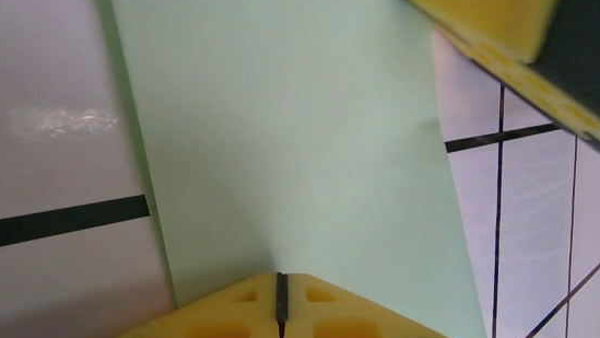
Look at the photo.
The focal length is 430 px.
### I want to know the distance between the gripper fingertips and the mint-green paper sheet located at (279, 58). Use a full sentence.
The gap between the jaw tips and the mint-green paper sheet located at (279, 58) is about 51 mm.

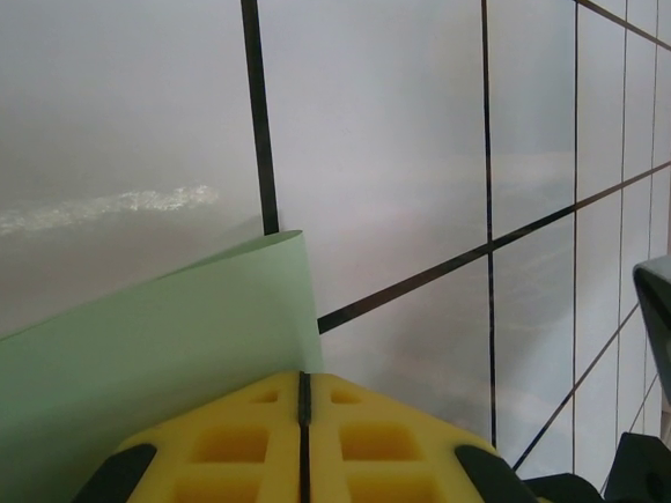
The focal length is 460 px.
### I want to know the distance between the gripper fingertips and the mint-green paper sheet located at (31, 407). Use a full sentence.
The gap between the jaw tips and the mint-green paper sheet located at (31, 407) is about 50 mm.

